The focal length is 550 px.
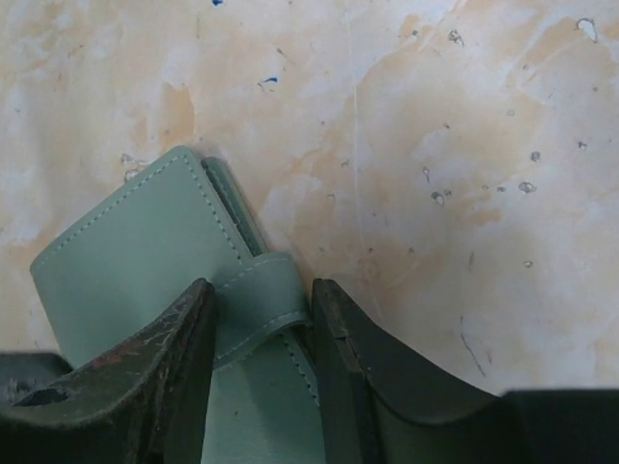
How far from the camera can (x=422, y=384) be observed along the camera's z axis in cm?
8.0

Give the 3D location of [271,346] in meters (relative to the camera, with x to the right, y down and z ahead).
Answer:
(-0.011, 0.032, 0.155)

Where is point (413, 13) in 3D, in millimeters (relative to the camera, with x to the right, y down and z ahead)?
(28, -59, 147)

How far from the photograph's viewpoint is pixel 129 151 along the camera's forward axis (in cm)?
18.4

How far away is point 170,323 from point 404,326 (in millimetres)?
64

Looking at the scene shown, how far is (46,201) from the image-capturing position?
0.652ft

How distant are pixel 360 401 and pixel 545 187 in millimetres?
81

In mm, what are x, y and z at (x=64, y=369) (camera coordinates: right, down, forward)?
(-53, 29, 116)

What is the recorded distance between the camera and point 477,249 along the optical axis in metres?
0.14

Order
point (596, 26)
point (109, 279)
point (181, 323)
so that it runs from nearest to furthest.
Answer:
point (181, 323) < point (596, 26) < point (109, 279)

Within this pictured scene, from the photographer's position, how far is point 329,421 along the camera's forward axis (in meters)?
0.12

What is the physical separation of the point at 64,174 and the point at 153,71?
0.170ft

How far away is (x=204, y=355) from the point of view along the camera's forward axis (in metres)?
0.12

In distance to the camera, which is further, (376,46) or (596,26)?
(376,46)

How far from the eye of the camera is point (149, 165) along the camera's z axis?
180mm

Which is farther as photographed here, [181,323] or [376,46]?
[376,46]

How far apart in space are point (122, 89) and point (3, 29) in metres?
0.07

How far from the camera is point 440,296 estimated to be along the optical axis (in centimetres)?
14.2

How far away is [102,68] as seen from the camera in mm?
190

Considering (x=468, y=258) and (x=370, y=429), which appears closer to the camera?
(x=370, y=429)

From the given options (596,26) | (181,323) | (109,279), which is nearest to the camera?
(181,323)

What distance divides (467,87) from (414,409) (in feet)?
0.32

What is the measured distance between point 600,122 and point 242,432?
0.405 ft
